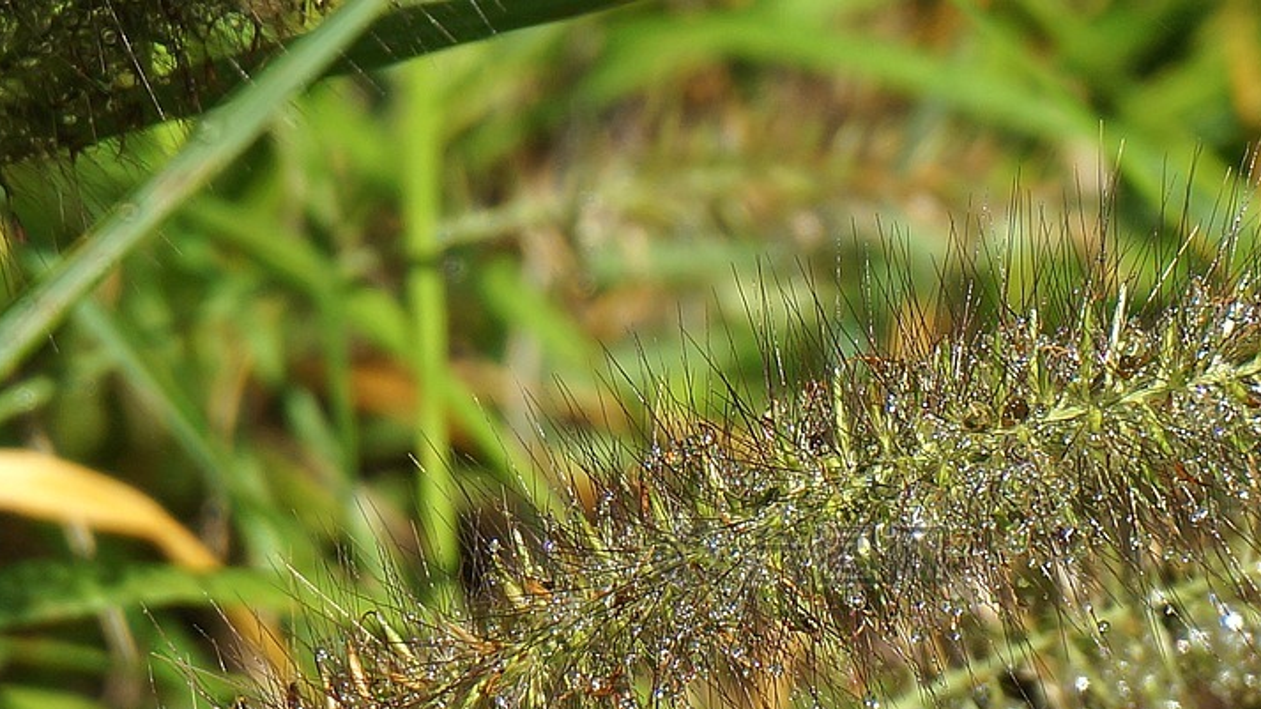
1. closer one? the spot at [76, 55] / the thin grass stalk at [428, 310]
the spot at [76, 55]
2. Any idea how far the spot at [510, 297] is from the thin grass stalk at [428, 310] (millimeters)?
approx. 31 mm
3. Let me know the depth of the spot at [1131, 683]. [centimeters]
approx. 21.3 cm
